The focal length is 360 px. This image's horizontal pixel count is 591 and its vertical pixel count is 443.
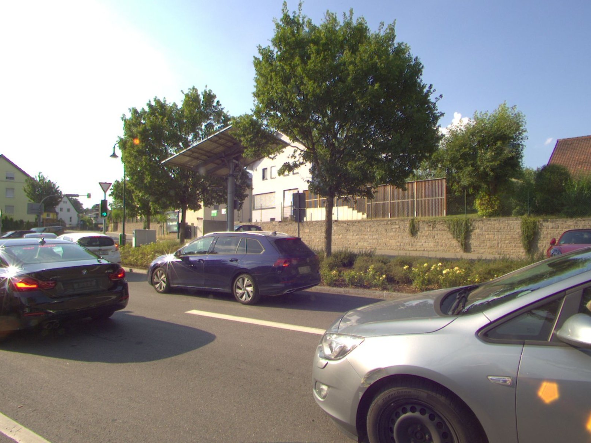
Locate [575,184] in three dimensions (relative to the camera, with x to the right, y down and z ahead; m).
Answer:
(14.06, -1.78, 18.82)

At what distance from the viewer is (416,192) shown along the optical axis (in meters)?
26.1

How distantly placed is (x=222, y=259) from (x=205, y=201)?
13.5m

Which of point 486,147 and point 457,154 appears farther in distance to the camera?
point 486,147

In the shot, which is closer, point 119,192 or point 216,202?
point 216,202

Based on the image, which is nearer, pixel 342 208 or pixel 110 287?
pixel 110 287

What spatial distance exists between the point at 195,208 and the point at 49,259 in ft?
40.2

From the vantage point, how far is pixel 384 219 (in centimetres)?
2761

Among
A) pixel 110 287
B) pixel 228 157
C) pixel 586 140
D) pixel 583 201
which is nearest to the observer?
pixel 110 287

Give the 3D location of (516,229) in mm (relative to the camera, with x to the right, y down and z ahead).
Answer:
(11599, 400, 19462)

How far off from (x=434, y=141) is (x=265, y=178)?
3418cm

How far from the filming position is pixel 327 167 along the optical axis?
10636 millimetres

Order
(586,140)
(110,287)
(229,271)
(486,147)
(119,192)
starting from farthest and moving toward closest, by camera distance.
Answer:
1. (586,140)
2. (119,192)
3. (486,147)
4. (229,271)
5. (110,287)

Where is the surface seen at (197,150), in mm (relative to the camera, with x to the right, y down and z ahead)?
(-3814, -2665, 14067)

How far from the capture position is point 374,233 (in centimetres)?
2582

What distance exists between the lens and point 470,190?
25.0 meters

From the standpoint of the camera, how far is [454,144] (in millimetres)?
20479

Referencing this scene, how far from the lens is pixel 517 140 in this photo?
850 inches

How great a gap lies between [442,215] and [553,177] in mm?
6597

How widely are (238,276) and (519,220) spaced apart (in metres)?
17.5

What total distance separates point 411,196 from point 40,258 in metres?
24.0

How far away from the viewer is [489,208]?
21.8 meters

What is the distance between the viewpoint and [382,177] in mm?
9445
